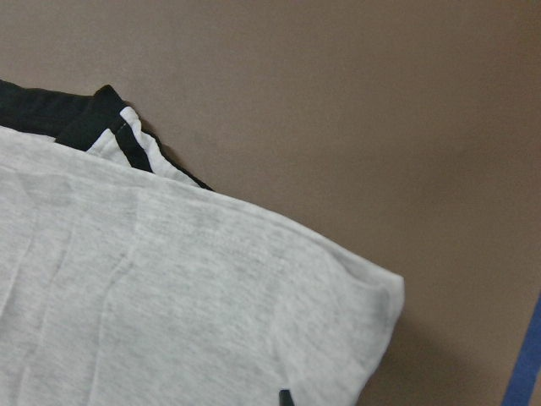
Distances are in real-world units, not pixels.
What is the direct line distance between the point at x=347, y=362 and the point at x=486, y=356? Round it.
7cm

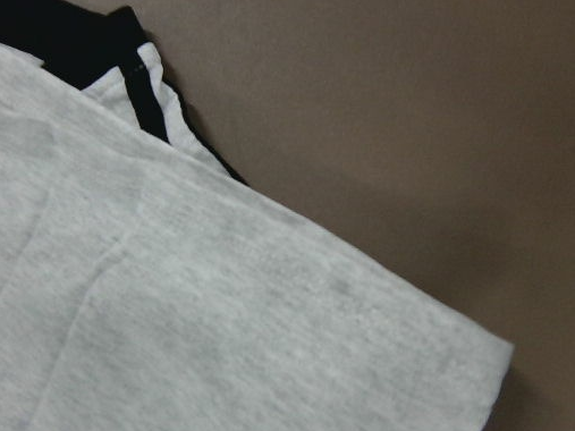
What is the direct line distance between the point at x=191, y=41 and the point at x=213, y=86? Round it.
2cm

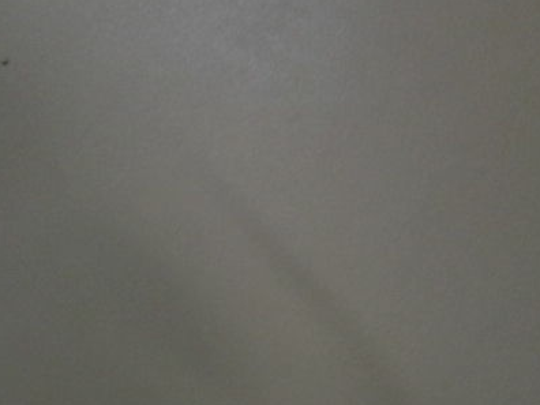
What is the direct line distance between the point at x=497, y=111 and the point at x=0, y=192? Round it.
23cm

